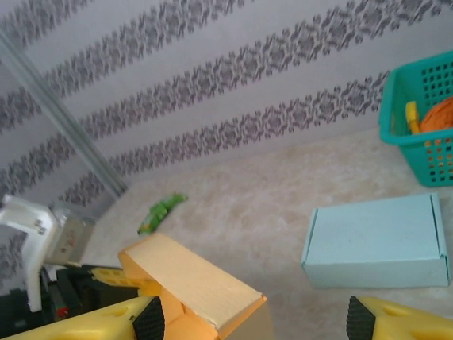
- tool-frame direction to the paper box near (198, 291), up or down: down
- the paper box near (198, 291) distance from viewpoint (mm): 208
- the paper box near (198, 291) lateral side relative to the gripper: left
